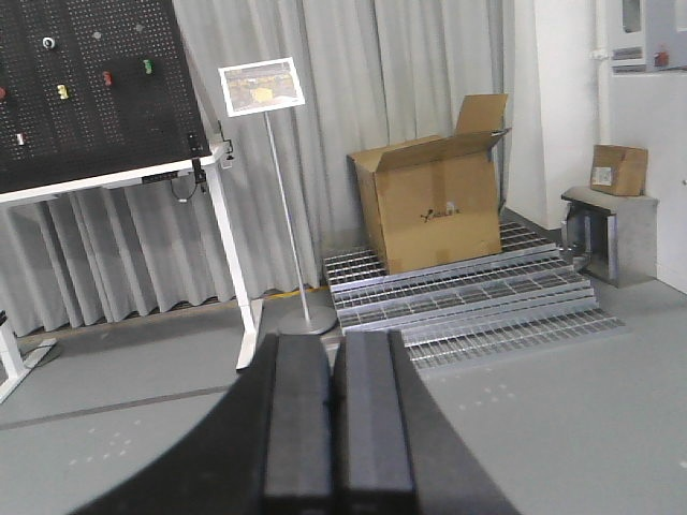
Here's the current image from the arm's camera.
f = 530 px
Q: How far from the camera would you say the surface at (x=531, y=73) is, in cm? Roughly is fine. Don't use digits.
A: two hundred fifty-eight centimetres
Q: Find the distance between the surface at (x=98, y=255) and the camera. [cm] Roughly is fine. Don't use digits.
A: two hundred sixty-three centimetres
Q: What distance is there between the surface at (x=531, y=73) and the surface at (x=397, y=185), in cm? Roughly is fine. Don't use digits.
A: one hundred three centimetres
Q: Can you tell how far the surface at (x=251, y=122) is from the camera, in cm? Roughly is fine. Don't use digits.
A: two hundred fifty-six centimetres
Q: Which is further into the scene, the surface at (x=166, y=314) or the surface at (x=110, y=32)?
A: the surface at (x=166, y=314)
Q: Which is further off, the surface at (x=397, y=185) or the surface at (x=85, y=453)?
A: the surface at (x=397, y=185)
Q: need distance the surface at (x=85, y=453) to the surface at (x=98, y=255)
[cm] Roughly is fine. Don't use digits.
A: one hundred twelve centimetres
